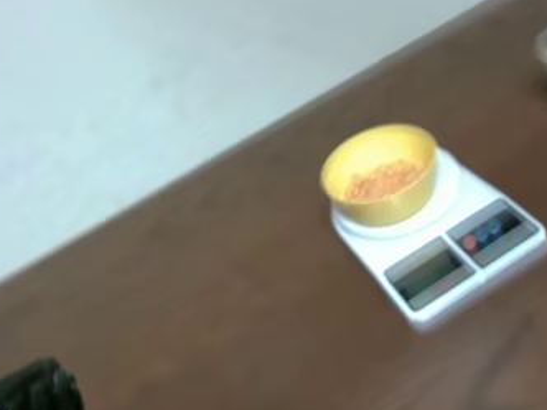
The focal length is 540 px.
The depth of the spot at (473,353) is 43 cm.
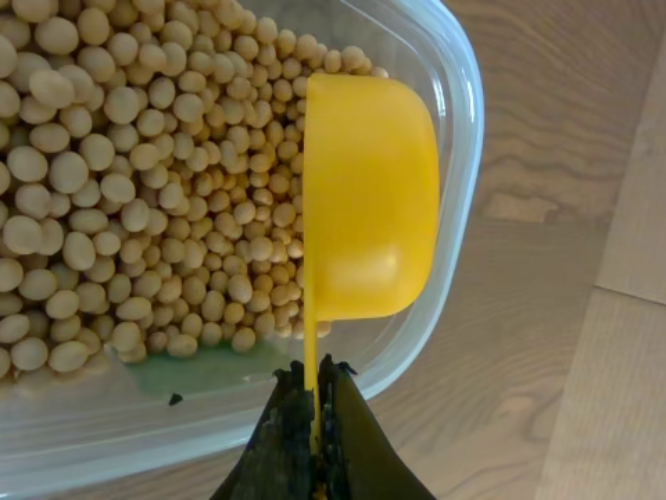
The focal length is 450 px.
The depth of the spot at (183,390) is 11 cm.
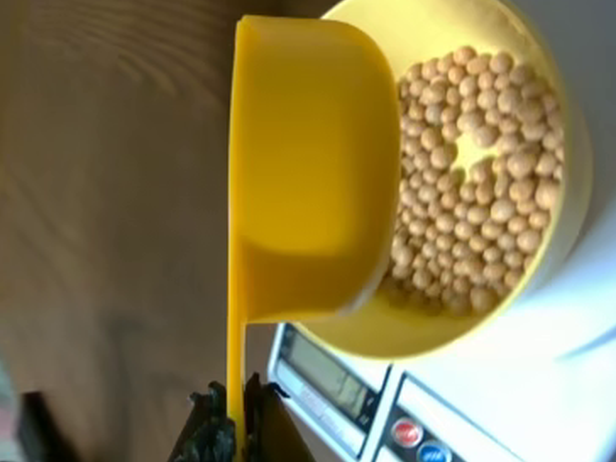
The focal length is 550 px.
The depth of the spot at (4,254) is 74 cm.
